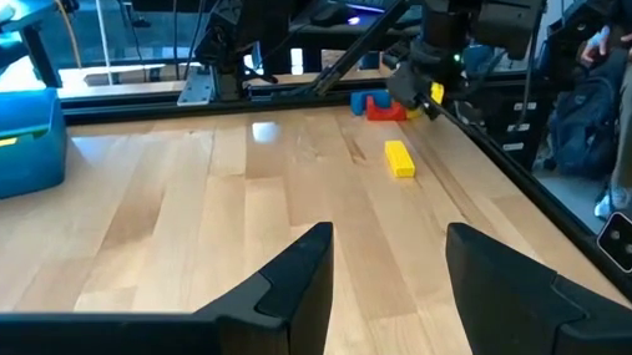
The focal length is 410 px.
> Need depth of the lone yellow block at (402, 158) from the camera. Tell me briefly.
52.0cm from the camera.
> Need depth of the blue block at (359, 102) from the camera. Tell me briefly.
65.9cm from the camera.
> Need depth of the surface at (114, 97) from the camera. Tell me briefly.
69.8cm from the camera.
